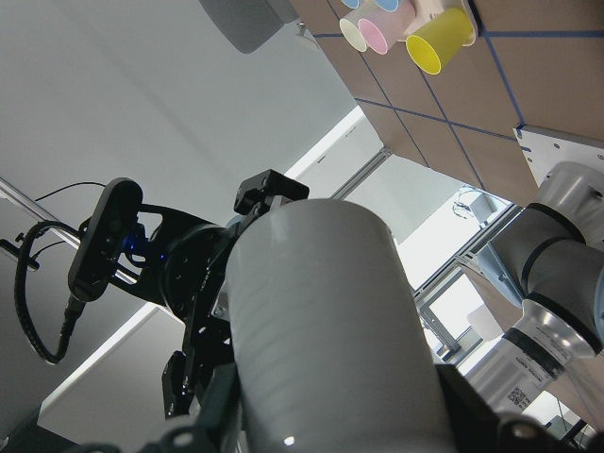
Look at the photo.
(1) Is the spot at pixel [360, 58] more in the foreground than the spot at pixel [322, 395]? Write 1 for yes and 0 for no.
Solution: 0
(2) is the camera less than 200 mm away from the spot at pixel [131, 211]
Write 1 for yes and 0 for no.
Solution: 0
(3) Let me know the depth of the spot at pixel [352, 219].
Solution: I'd say 148 mm.
